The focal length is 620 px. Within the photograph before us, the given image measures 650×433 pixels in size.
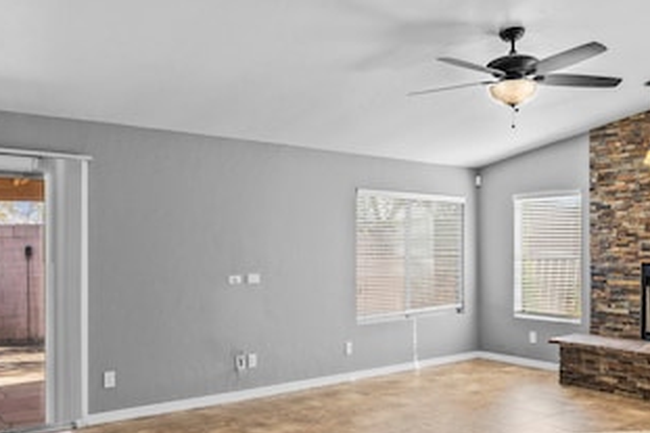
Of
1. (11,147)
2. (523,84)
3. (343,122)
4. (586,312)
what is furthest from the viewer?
(586,312)

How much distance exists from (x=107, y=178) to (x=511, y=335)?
17.7 feet

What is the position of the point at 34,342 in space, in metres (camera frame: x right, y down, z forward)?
(-2.46, 1.07, 5.27)

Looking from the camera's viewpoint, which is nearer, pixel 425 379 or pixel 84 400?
pixel 84 400

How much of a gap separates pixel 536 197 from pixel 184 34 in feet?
17.3

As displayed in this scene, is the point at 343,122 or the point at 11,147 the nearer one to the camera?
the point at 11,147

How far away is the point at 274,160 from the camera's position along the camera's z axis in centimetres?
649

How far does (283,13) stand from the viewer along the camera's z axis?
391 cm

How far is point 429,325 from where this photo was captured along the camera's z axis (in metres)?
7.89

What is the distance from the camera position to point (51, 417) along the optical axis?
16.7ft

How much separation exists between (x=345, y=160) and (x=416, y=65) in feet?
7.43

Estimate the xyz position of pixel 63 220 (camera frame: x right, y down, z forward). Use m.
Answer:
(-2.13, 0.05, 5.15)

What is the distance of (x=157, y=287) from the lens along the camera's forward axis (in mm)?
5619

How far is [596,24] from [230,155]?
3.40m

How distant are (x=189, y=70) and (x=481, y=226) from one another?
514 centimetres

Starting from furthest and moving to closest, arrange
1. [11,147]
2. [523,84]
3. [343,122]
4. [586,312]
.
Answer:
[586,312]
[343,122]
[11,147]
[523,84]

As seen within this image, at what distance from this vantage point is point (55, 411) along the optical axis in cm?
510

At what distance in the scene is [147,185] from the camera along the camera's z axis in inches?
221

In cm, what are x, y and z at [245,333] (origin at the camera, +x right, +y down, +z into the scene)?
(-79, 118, 616)

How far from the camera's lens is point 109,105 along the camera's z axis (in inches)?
201

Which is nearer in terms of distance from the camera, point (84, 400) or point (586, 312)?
point (84, 400)

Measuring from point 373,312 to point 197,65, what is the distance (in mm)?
3853

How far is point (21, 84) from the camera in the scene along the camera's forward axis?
4561mm
